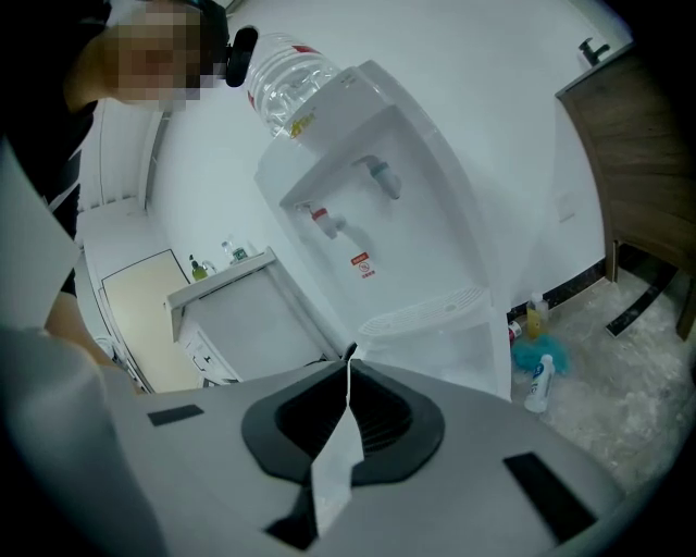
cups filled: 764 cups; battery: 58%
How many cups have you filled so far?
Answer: 764 cups
If you measured from the camera, would point (x=236, y=283) or point (x=432, y=297) be closer?
Answer: Point (x=236, y=283) and point (x=432, y=297) differ in depth, and the closer of them is point (x=432, y=297).
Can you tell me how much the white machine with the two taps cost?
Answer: I can't tell its price from the photo.
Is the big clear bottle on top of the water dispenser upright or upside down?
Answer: Upside down
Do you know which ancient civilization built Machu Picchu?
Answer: The Inca
Please compute the straight-line distance between the dispenser seen at (x=381, y=217) and point (x=236, y=283).
Answer: The distance separating the dispenser seen at (x=381, y=217) and point (x=236, y=283) is roughly 65.1 centimeters.
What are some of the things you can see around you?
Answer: A water dispenser, a person, bottles, a white cabinet-like unit and brown wooden furniture
Depth estimate for the point seen at (x=256, y=321), please.
Answer: The distance between the lens and the point seen at (x=256, y=321) is 63.4 centimeters.
